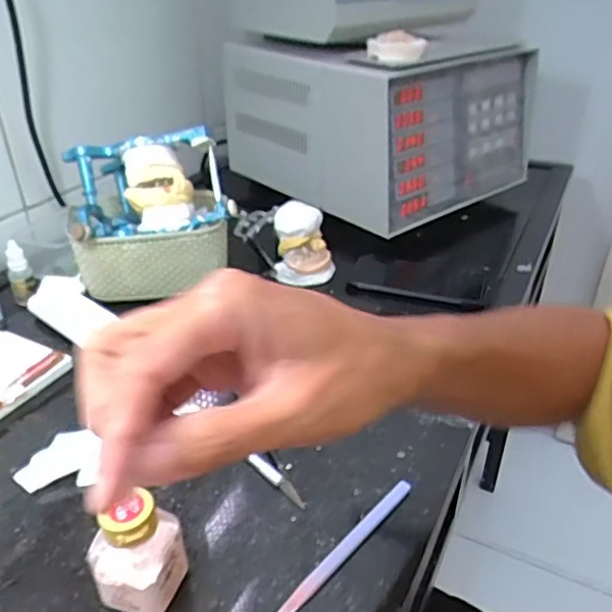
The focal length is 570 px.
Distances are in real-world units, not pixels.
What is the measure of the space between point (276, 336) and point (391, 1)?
63.6 cm

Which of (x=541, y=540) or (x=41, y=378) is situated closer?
(x=41, y=378)

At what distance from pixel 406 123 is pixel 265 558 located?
0.539m

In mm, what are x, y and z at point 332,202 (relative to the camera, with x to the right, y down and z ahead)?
(36, -144, 799)

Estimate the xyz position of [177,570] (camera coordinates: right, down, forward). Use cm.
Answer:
(-7.6, 15.7, 34.1)

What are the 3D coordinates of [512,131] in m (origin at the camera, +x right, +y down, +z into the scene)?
(0.312, -0.264, 0.868)

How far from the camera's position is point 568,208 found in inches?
49.36

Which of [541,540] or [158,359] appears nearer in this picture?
[158,359]

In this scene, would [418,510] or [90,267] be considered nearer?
[418,510]

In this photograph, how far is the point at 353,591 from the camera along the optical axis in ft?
1.135

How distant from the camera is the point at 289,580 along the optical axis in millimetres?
353

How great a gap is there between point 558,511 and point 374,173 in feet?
2.824

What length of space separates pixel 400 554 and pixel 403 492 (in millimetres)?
47

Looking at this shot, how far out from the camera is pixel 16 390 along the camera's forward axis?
0.489 m

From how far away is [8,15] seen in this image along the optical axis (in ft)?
2.046

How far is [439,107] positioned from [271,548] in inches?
22.88

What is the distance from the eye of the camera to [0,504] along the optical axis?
40.6cm

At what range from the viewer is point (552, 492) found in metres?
1.183

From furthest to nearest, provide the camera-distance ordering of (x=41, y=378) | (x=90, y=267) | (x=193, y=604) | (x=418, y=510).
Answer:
(x=90, y=267)
(x=41, y=378)
(x=418, y=510)
(x=193, y=604)

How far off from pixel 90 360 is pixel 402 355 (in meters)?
0.119

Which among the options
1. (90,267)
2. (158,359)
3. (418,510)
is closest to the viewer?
(158,359)

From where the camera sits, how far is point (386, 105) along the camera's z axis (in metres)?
0.689

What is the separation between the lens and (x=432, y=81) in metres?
0.721
